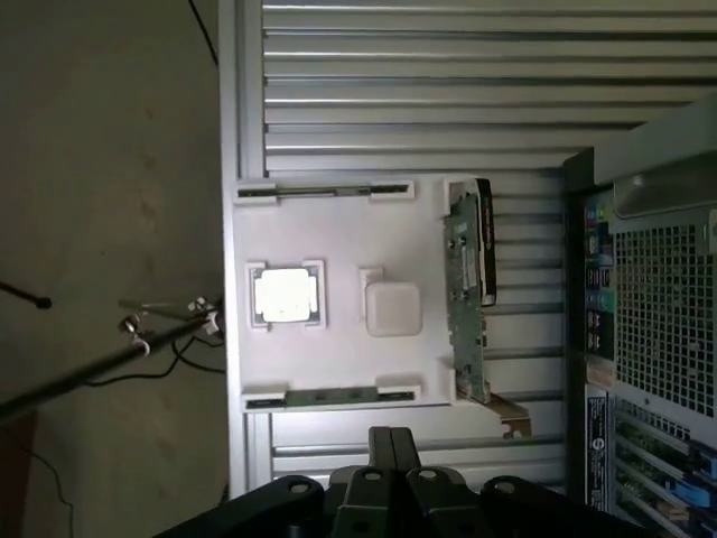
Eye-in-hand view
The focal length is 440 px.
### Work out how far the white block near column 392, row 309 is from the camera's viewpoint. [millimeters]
Maybe 232 millimeters.

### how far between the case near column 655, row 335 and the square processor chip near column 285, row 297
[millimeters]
Estimated: 268 millimeters.

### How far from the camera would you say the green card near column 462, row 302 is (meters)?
The depth is 0.334 meters.

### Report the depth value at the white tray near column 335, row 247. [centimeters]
Looks like 37.2 centimeters.

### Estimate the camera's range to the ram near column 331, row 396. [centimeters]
It's 36.2 centimeters away.

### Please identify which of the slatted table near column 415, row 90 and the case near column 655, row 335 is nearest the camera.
The case is in front.

